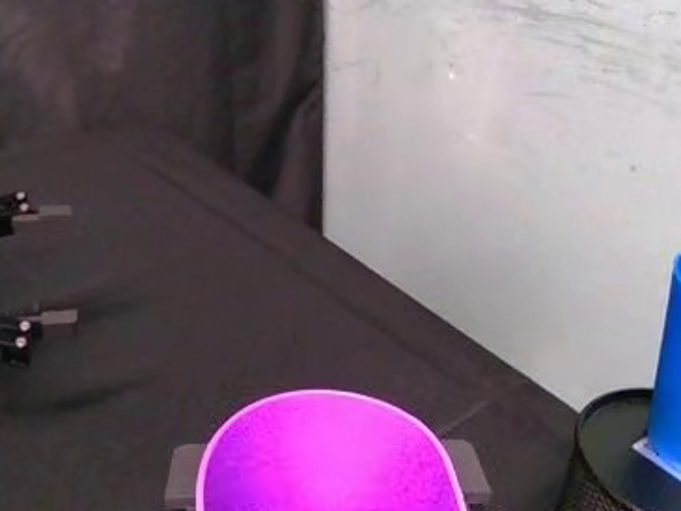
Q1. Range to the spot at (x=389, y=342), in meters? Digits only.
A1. 0.530

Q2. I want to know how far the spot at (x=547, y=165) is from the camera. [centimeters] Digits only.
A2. 78.2

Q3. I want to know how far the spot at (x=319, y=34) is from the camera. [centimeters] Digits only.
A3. 101.0

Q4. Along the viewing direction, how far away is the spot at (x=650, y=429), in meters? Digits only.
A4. 0.318

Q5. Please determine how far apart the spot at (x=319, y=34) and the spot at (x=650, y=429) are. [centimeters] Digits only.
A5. 80.4

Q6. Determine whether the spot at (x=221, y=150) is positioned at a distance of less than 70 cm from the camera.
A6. Nope

